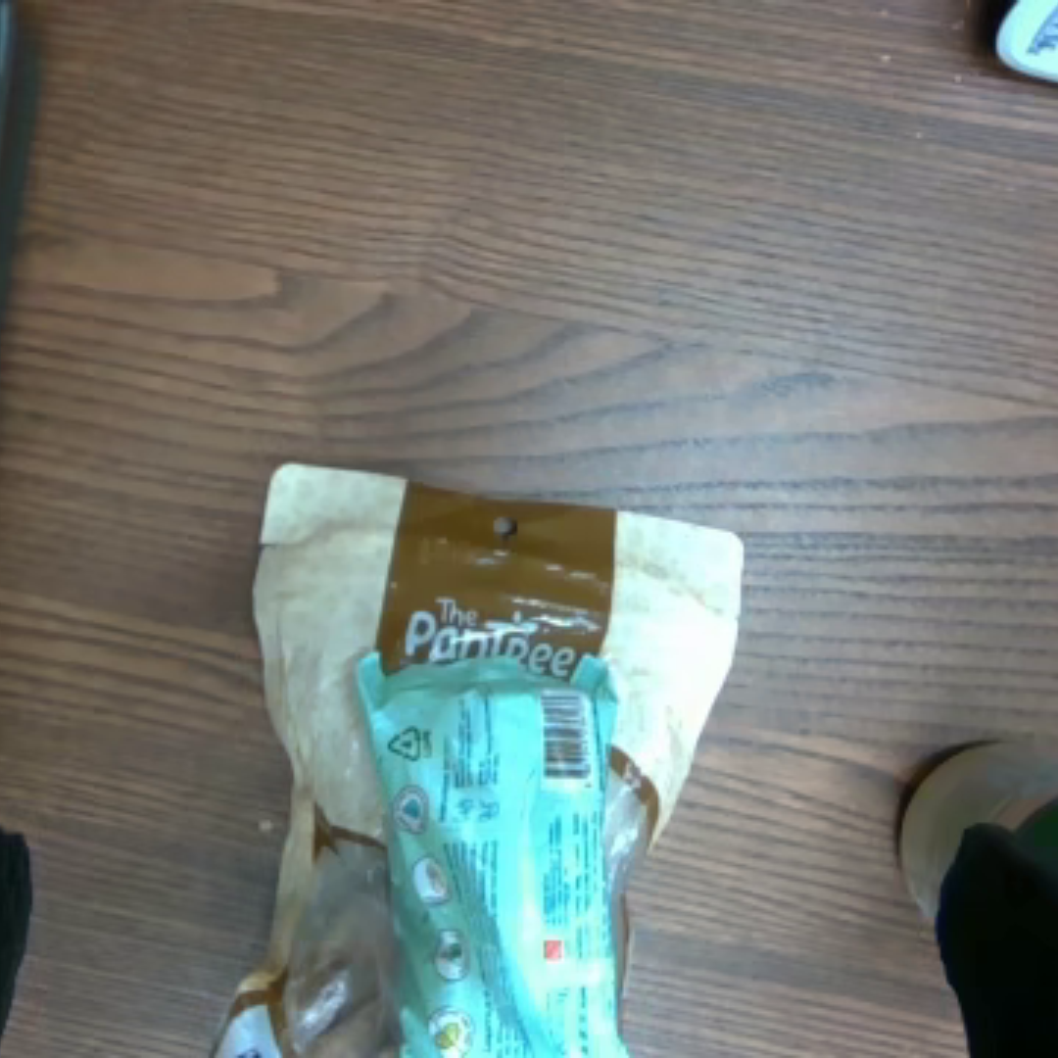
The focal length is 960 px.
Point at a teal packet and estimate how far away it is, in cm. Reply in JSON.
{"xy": [492, 736], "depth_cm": 26.6}
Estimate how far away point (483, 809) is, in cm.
26.2
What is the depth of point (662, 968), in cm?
31.3
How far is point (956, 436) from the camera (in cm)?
31.2
